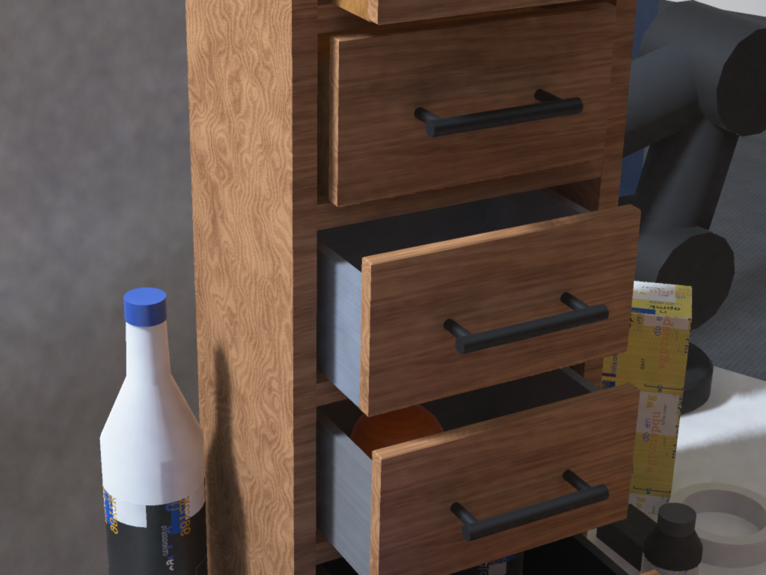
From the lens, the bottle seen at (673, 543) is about 119 centimetres away.
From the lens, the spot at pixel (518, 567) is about 114 centimetres away.
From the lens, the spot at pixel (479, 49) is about 95 centimetres away.
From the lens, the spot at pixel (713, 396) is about 158 centimetres away.
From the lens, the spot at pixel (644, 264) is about 147 centimetres away.
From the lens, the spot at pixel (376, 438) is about 108 centimetres away.
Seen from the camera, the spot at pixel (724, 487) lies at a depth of 137 centimetres.
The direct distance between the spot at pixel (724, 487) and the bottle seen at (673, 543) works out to 20 centimetres.
